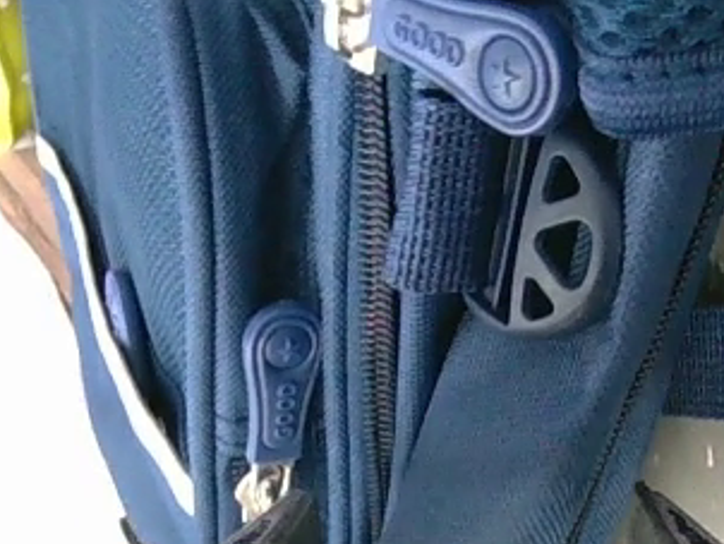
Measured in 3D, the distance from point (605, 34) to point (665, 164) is 2.0 centimeters.
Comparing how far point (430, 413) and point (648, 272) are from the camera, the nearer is point (648, 272).
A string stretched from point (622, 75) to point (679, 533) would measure 5.5 centimeters.
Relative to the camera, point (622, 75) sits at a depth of 10.5 centimeters.
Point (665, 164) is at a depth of 11.6 centimeters.
